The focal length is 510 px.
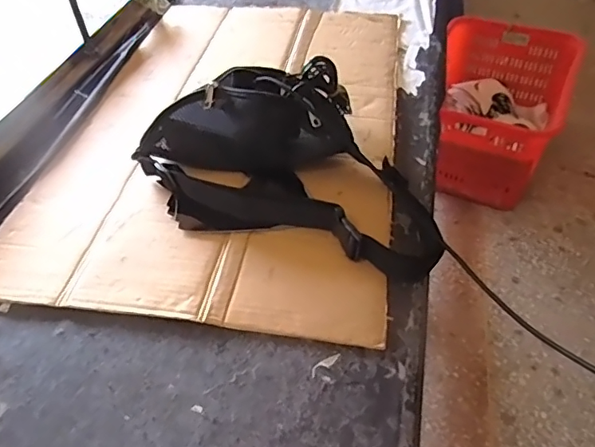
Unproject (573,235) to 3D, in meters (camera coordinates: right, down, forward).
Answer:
(0.886, 0.040, 1.640)

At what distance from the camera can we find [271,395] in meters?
0.478

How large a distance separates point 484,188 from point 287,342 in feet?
4.752

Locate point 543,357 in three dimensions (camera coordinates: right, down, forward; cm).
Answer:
(65.6, 35.6, 136.0)

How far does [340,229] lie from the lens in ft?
1.943

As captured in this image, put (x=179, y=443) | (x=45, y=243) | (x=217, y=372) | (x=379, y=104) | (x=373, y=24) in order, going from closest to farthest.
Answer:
(x=179, y=443) → (x=217, y=372) → (x=45, y=243) → (x=379, y=104) → (x=373, y=24)

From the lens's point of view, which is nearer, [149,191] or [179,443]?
[179,443]

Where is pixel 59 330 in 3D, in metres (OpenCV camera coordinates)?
(-0.250, 0.112, 0.535)

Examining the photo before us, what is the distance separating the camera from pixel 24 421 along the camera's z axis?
0.469 metres

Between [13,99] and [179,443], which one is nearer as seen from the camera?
[179,443]

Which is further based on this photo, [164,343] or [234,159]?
[234,159]

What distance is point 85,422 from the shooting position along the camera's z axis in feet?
1.524

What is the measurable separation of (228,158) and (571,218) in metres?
1.418

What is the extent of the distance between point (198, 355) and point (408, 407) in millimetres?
209

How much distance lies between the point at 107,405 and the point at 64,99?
569mm

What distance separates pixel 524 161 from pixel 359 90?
3.206 feet

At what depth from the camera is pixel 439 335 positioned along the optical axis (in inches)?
56.53

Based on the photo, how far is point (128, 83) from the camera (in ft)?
2.985

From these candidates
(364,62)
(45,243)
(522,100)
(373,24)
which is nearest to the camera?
(45,243)

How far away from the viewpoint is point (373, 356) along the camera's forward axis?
1.662 feet

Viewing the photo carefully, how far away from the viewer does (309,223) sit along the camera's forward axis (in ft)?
2.016

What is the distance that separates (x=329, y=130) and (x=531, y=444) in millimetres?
994

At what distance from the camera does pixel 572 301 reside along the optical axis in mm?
1486
